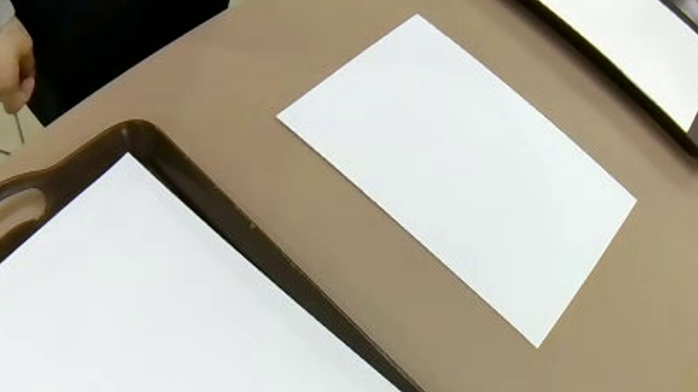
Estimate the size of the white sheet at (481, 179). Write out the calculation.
Actual span ≈ 29.4 cm
Endpoints: (350, 62), (587, 273)
Apparent span = √((587 - 350)² + (273 - 62)²) = 317 px
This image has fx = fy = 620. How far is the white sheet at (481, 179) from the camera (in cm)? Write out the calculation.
Distance from the camera = focal length × actual span / apparent span = 620 × 29.4 / 317 = 57.5 cm
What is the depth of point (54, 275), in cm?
42.4
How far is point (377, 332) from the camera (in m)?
0.474
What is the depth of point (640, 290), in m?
0.549
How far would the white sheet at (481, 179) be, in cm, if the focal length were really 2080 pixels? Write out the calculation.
Distance from the camera = focal length × actual span / apparent span = 2080 × 29.4 / 317 = 192.9 cm
